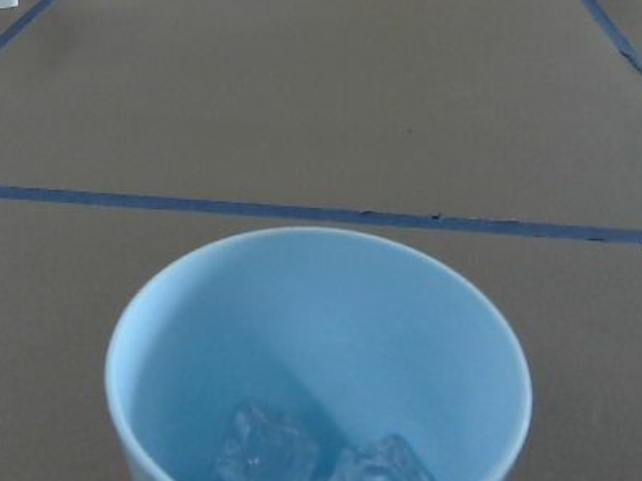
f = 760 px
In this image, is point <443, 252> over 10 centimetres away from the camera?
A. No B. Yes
B
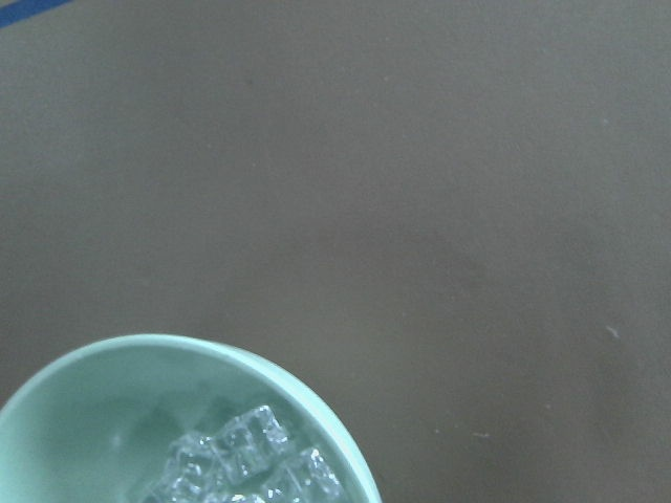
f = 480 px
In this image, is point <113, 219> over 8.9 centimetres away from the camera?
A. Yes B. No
A
